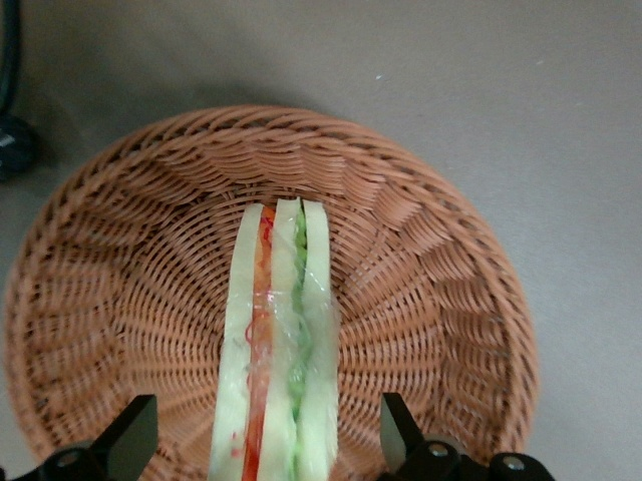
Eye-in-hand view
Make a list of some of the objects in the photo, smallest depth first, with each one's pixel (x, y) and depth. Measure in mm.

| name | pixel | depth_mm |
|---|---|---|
| wrapped sandwich | [276, 412] | 183 |
| brown wicker basket | [116, 292] | 242 |

